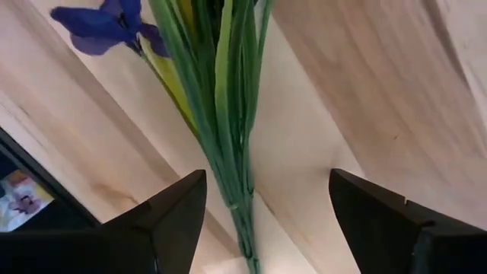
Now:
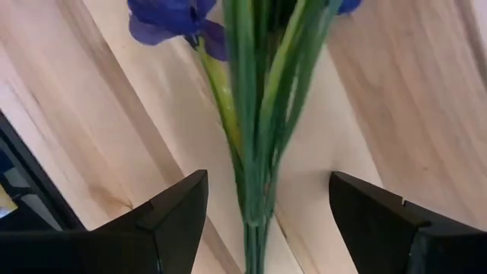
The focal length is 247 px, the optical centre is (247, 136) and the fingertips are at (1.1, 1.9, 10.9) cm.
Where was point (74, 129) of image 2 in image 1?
[64, 133]
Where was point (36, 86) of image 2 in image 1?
[22, 100]
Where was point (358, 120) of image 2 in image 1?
[324, 101]
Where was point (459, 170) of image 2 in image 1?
[426, 136]
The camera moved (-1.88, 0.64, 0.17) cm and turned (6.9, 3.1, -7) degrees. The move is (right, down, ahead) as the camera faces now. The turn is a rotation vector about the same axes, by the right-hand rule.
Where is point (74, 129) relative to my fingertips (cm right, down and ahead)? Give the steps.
In image 1: (64, 133)
Lens distortion: small
Corrected for the turn = (64, 133) rotated by (-6.9, -3.1, 7) degrees = (42, 139)
Disparity in x = 42 - 74 = -32 px
Pixels from centre = 42 - 247 = -205 px
Depth = (focal length * move right - pixels from centre * move ahead) / disparity = (247 * (-1.88) - (-205) * 0.17) / (-32) = (-464.36 - (-34.85)) / (-32) = -429.51 / (-32) = 13.4 cm
Right of the camera = (x - centre x) * depth / focal length = (74 - 247) * 13.4 / 247 = -9.4 cm
Down from the camera = (y - centre y) * depth / focal length = (129 - 136) * 13.4 / 247 = -0.4 cm
Offset = (right, down, depth) - fingertips = (-9.4, -0.4, 13.4) - (1.1, 1.9, 10.9) = (-10.5, -2.3, 2.5) cm
Between the fingers? no
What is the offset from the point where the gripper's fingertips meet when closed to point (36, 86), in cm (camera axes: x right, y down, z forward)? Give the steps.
In image 1: (22, 100)
Lens distortion: small
Corrected for the turn = (22, 100) rotated by (-6.9, -3.1, 7) degrees = (5, 100)
Disparity in x = 5 - 36 = -31 px
Pixels from centre = 5 - 247 = -242 px
Depth = (focal length * move right - pixels from centre * move ahead) / disparity = (247 * (-1.88) - (-242) * 0.17) / (-31) = (-464.36 - (-41.14)) / (-31) = -423.22 / (-31) = 13.7 cm
Right of the camera: about -11.9 cm
Down from the camera: about -2.8 cm
Offset = (right, down, depth) - fingertips = (-11.9, -2.8, 13.7) - (1.1, 1.9, 10.9) = (-13.0, -4.7, 2.8) cm
Between the fingers? no
